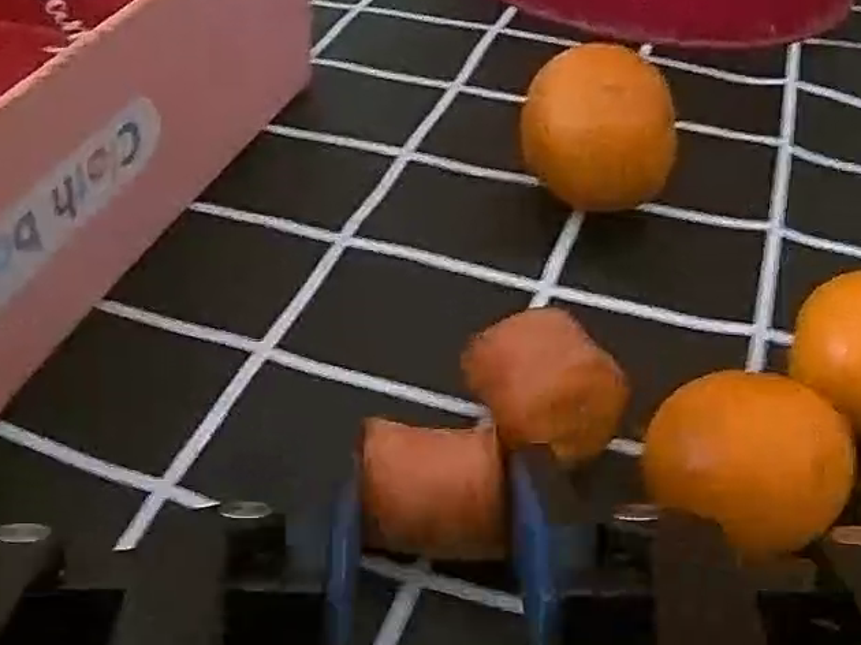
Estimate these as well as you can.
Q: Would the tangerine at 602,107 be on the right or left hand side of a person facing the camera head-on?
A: Left
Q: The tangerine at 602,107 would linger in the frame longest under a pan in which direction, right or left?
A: Right
